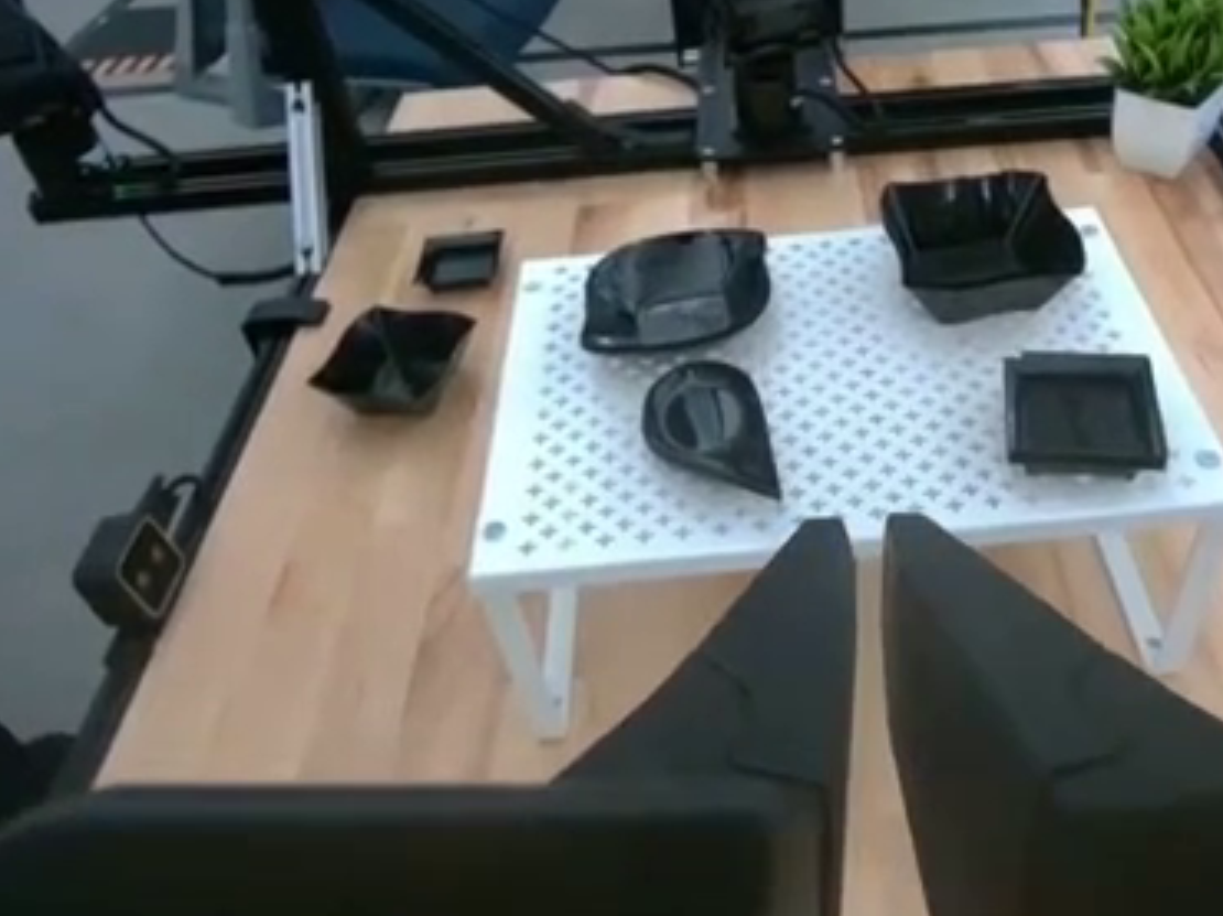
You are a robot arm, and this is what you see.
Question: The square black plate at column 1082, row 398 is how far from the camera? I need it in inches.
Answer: 18.1 in.

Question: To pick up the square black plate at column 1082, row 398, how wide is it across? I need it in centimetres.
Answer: 6.2 cm.

